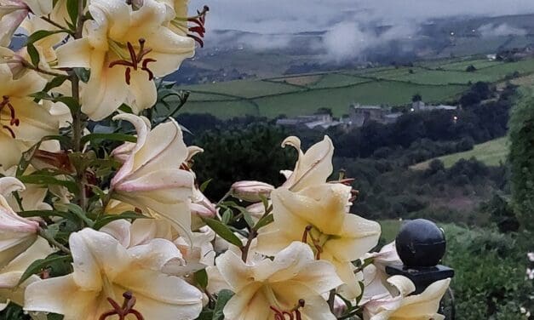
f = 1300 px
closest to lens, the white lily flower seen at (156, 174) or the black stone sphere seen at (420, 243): white lily flower
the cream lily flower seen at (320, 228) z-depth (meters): 1.9
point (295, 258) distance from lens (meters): 1.8
